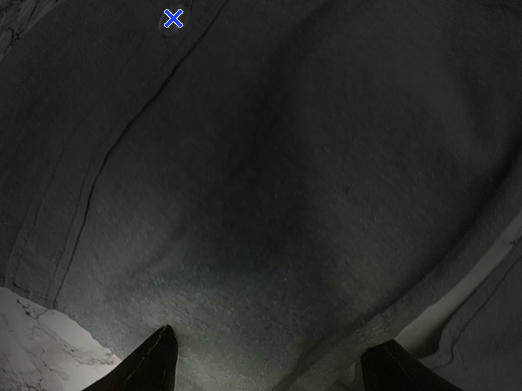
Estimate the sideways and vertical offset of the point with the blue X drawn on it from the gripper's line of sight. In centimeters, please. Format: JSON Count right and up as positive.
{"right_cm": -3.8, "up_cm": 11.7}
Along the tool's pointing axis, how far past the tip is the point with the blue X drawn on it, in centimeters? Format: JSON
{"value_cm": 5.1}
